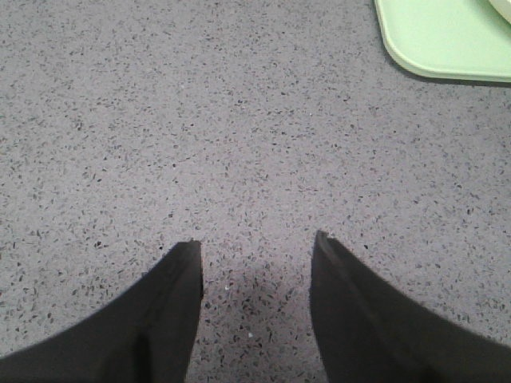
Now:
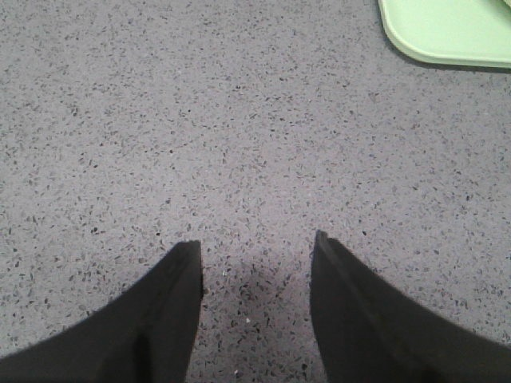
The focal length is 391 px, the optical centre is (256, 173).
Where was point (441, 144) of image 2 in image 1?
[442, 157]
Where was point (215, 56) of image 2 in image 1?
[218, 71]
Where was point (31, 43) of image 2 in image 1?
[36, 58]
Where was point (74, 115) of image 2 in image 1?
[78, 129]
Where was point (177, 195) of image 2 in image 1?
[180, 209]
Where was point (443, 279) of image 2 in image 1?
[445, 293]
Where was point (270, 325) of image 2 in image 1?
[272, 340]
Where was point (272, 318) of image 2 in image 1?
[275, 333]
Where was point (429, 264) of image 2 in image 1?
[431, 278]
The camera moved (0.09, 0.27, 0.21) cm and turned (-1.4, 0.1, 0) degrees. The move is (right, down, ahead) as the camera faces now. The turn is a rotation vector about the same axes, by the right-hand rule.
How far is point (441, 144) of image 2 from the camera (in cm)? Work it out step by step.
In image 1: (442, 157)
Lens distortion: small
Without the rotation = (442, 157) rotated by (1.4, -0.1, 0) degrees = (441, 147)
Parallax in y = 147 - 144 = 3 px, too small to triangulate
Estimated depth ≈ 25.9 cm
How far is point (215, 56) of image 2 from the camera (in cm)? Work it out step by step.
In image 1: (218, 71)
Lens distortion: small
Without the rotation = (218, 71) rotated by (1.4, -0.1, 0) degrees = (217, 61)
Parallax in y = 61 - 56 = 5 px, too small to triangulate
Estimated depth ≈ 27.5 cm
